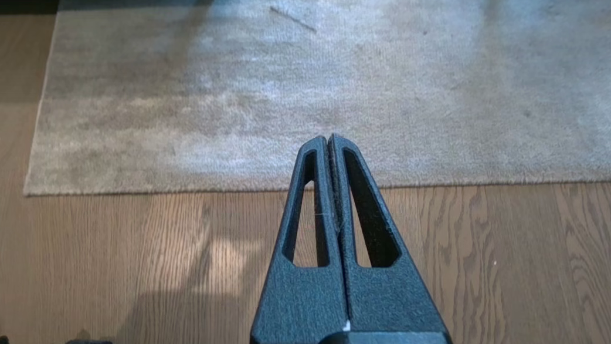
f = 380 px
Q: Is the spot at (160, 159) less than 40 centimeters out from the lens?
1) Yes 2) No
A: 2
Q: Give me the depth of the spot at (389, 162).
1) 32.5 centimeters 2) 70.6 centimeters
A: 2
Q: Straight-line distance, the floor @ (508, 279) to the spot at (73, 61)?
1) 92.5 centimeters 2) 21.7 centimeters 3) 44.8 centimeters 4) 10.5 centimeters
A: 1
Q: Please tell me the depth of the floor @ (508, 279) as seen from the camera.
1) 65.6 centimeters 2) 127.7 centimeters
A: 1
Q: Which one is more in the foreground, the spot at (0, 316) or the spot at (556, 76)?
1) the spot at (556, 76) 2) the spot at (0, 316)
A: 2
